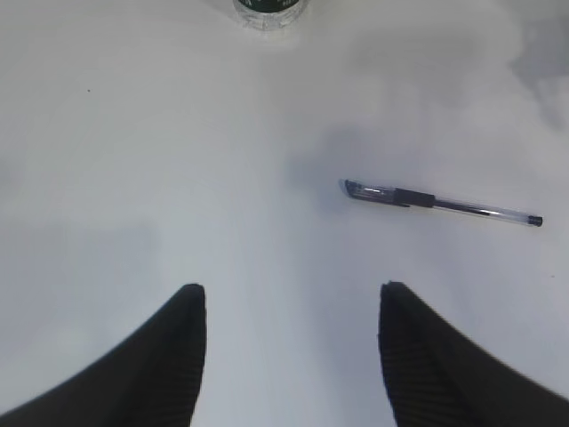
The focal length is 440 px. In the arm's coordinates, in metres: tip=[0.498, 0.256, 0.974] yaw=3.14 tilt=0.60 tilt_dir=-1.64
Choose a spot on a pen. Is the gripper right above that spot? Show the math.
Pen: at (380, 195)
Where the gripper would land: (275, 305)
Offset right in the image ~ 0.078 m
Offset up in the image ~ 0.082 m
Image right, in the arm's axes = (cos(yaw), sin(yaw)) = (cos(3.14), sin(3.14)) = (-1.000, 0.002)
Image up, in the arm's axes = (-sin(yaw), cos(yaw)) = (-0.002, -1.000)
Move = offset right * image right + offset up * image up = 0.078 * (-1.000, 0.002) + 0.082 * (-0.002, -1.000) = (-0.078, -0.082) m
Target = tip + move = (0.498, 0.256) + (-0.078, -0.082) = (0.420, 0.174) m
Length of the move = sqrt((-0.078)**2 + (-0.082)**2) = 0.113 m
Lined up (within 0.02 m)? 0.113 >= 0.02, so no
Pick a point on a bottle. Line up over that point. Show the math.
Bottle: at (268, 15)
Where the gripper would land: (275, 305)
Offset right in the image ~ -0.008 m
Offset up in the image ~ 0.220 m
Image right, in the arm's axes = (cos(yaw), sin(yaw)) = (cos(3.14), sin(3.14)) = (-1.000, 0.002)
Image up, in the arm's axes = (-sin(yaw), cos(yaw)) = (-0.002, -1.000)
Move = offset right * image right + offset up * image up = -0.008 * (-1.000, 0.002) + 0.220 * (-0.002, -1.000) = (0.008, -0.220) m
Target = tip + move = (0.498, 0.256) + (0.008, -0.220) = (0.506, 0.036) m
Length of the move = sqrt(0.008**2 + (-0.220)**2) = 0.220 m
Already lined up (within 0.02 m)? 0.220 >= 0.02, so no
